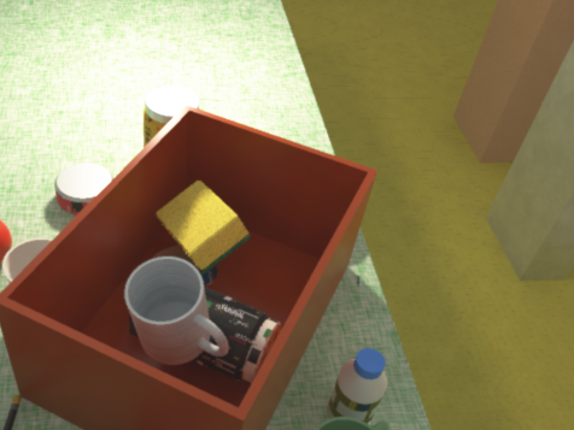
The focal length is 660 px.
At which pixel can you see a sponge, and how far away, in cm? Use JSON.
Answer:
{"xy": [203, 225], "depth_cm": 77.4}

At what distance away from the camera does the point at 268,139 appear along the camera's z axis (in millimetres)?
829

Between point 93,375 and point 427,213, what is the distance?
1.645 m

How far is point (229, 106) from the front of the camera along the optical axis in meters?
1.167

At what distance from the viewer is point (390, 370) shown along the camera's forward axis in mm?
802

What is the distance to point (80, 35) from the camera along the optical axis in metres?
1.282

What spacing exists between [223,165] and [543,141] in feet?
4.040

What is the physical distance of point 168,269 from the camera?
665 mm

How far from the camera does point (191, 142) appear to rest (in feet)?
2.891

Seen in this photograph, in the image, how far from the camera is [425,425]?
0.753 metres

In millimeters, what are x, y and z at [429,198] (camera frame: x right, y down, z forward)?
(452, -52, 2170)

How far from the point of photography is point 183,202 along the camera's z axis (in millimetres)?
821

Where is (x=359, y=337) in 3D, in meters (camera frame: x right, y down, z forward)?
(0.091, 0.154, 0.832)

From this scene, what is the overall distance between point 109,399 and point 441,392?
118.1 cm

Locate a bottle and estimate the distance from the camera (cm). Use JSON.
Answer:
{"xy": [359, 387], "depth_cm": 67.9}
